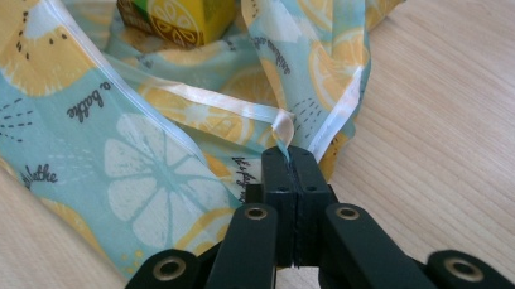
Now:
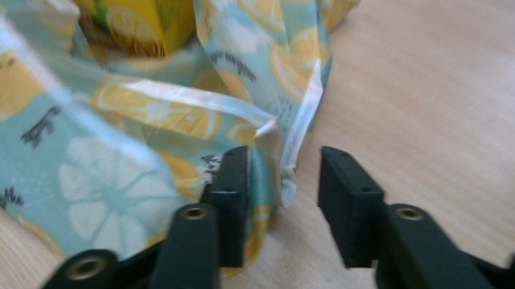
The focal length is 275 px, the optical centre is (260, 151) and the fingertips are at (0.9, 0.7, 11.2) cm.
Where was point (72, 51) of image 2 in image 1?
[108, 42]
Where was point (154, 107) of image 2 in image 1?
[193, 110]
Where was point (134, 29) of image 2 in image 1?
[175, 16]
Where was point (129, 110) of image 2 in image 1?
[169, 111]
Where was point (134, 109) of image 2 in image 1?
[174, 110]
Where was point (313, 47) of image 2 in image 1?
[356, 51]
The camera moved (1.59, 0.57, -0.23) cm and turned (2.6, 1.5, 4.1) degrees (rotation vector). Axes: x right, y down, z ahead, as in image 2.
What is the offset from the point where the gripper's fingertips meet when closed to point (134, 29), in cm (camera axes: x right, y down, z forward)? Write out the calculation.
Match in image 1: (175, 16)
Lens distortion: small
Without the rotation = (175, 16) rotated by (-2.6, -1.5, -4.1) degrees = (160, 37)
Shift in x = 160 - 134 = 26 px
Pixels from centre = 160 - 260 = -100 px
Depth = (focal length * move right - pixels from centre * move ahead) / shift = (275 * 1.59 - (-100) * (-0.23)) / 26 = (437.25 - 23) / 26 = 414.25 / 26 = 15.9 cm
Right of the camera = (x - centre x) * depth / focal length = (134 - 260) * 15.9 / 275 = -7.3 cm
Down from the camera = (y - centre y) * depth / focal length = (29 - 151) * 15.9 / 275 = -7.1 cm
Offset = (right, down, depth) - fingertips = (-7.3, -7.1, 15.9) - (0.9, 0.7, 11.2) = (-8.2, -7.8, 4.7) cm
Between the fingers? no
